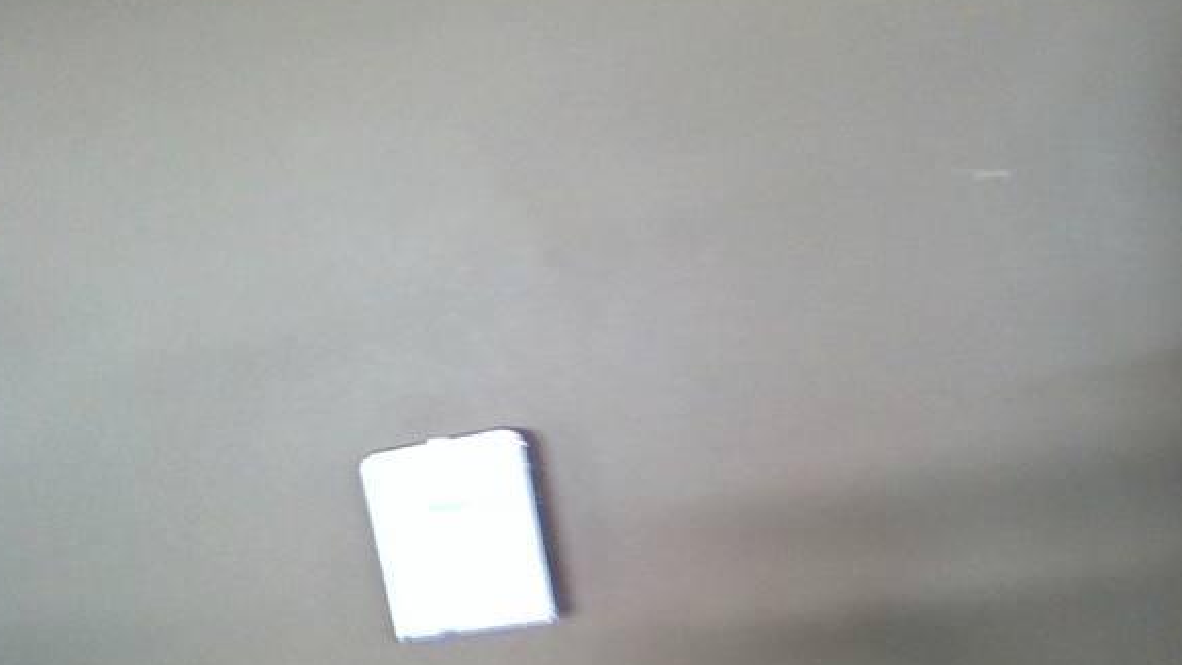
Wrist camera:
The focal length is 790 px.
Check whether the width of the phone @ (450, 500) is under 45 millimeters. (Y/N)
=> N
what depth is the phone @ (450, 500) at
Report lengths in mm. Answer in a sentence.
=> I'd say 362 millimeters.
